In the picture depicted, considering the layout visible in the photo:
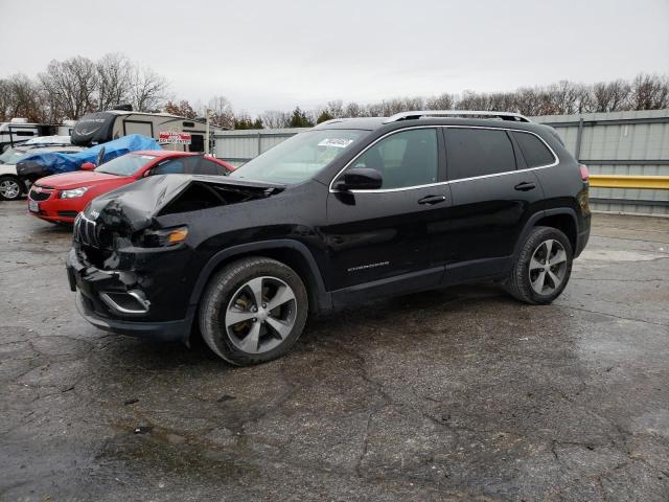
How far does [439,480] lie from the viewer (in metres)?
2.41

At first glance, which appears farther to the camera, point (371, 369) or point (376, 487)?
point (371, 369)

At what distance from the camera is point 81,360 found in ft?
12.3

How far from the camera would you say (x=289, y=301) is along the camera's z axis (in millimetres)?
3672

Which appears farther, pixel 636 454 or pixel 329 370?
pixel 329 370

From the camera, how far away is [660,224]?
37.6ft

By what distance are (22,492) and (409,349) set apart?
8.52ft

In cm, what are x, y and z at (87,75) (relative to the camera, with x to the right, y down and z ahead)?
(-2671, -1892, 5656)

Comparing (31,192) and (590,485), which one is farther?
(31,192)

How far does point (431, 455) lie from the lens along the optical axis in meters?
2.60

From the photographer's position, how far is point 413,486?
7.76 ft

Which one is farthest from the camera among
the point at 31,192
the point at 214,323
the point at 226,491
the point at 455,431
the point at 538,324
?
the point at 31,192

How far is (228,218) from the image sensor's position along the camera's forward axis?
341cm

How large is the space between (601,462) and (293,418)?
1.59 metres

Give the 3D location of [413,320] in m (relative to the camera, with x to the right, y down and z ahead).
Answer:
(0.71, 0.62, 4.68)

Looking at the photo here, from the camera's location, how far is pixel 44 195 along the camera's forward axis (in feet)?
30.1

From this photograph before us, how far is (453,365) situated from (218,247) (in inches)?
71.7

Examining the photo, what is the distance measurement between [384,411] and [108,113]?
1660cm

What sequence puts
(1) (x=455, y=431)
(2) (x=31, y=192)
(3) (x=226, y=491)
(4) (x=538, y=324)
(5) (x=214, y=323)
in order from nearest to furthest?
(3) (x=226, y=491) < (1) (x=455, y=431) < (5) (x=214, y=323) < (4) (x=538, y=324) < (2) (x=31, y=192)

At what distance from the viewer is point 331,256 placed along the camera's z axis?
12.4 feet

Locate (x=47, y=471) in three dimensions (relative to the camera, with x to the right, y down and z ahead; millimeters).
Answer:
(-1347, 1033, 2457)

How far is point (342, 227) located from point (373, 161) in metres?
0.63

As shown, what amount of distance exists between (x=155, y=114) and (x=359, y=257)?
1607cm
